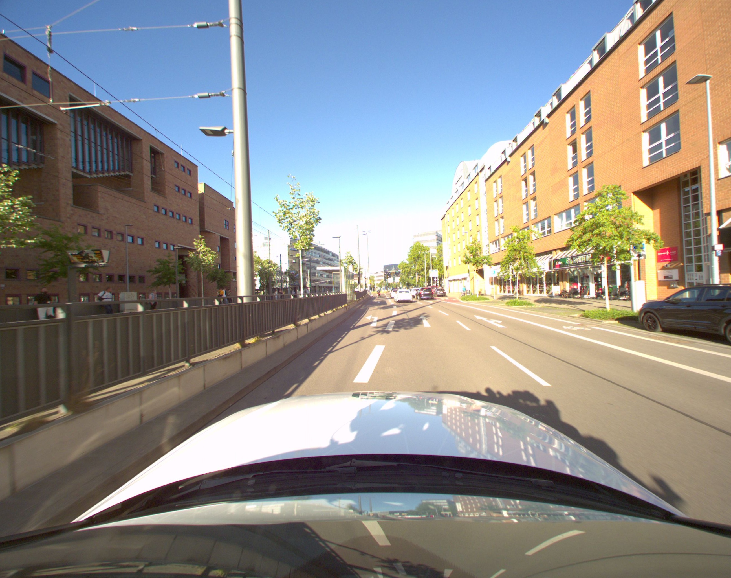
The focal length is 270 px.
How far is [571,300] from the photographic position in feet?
71.5

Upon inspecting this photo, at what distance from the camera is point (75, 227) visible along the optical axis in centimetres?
2482

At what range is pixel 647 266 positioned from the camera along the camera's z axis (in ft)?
59.5

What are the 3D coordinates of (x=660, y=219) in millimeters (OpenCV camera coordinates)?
(18714, -4339, 17642)

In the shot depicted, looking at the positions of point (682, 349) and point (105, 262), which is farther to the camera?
point (105, 262)

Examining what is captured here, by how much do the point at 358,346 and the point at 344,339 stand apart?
130 cm

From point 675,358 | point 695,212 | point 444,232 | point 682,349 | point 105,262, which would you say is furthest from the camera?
point 444,232

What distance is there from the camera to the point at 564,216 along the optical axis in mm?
25046

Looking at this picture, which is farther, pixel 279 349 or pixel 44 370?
pixel 279 349

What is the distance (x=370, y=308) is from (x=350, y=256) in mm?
12101

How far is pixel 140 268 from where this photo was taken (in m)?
31.4

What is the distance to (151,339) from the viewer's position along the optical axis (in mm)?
3345

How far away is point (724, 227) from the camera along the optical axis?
12860 mm

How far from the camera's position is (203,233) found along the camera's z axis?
4951cm

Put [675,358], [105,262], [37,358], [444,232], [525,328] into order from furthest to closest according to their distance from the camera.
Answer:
[444,232] → [105,262] → [525,328] → [675,358] → [37,358]

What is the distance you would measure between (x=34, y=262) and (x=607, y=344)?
36.2 metres

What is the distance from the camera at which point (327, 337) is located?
890cm

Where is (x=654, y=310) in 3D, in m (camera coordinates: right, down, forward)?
(9.56, 0.76, 9.21)

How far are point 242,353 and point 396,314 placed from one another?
1220cm

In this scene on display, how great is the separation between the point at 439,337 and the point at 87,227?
34.4 m

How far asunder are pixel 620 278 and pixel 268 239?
119 feet

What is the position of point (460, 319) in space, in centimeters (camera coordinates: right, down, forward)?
(438, 157, 1336)

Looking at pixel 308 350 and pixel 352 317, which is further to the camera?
pixel 352 317
